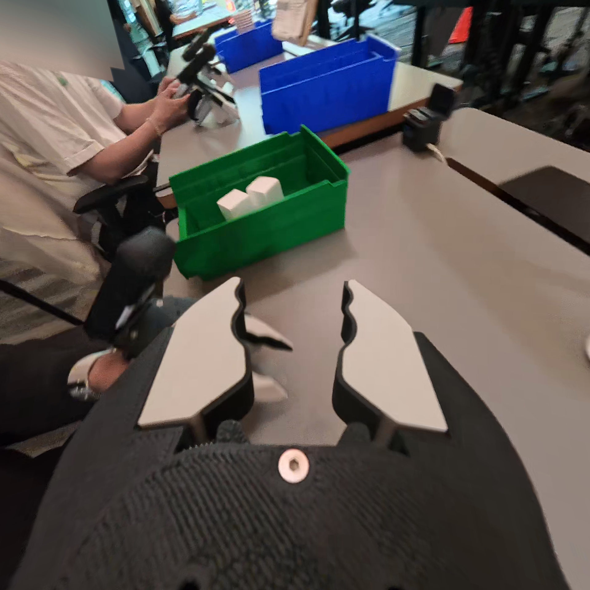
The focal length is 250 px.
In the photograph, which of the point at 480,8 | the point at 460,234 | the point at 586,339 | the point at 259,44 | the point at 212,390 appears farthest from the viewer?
the point at 480,8

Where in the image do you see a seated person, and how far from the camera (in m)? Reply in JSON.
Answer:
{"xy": [57, 127], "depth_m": 0.647}

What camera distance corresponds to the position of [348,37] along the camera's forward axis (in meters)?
3.549

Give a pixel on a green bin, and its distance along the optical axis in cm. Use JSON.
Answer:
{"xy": [261, 236], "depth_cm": 38.6}

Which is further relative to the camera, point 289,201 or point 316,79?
point 316,79

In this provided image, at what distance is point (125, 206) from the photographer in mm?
823

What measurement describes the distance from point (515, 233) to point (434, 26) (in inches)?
124.87

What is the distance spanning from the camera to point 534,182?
0.399 metres

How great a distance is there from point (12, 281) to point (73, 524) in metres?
2.737

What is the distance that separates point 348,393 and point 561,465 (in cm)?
28.0

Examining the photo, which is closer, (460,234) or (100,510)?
(100,510)

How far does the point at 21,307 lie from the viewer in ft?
5.566

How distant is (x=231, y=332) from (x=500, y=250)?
40.4cm

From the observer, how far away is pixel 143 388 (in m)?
0.070

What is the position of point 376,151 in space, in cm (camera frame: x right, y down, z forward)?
(18.2, -31.8, 55.1)

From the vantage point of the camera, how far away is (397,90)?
0.622m

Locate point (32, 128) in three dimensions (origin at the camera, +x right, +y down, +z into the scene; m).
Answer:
(-0.658, -0.417, 0.620)

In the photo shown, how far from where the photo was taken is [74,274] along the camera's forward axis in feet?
2.912

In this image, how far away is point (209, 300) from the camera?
4.23 inches
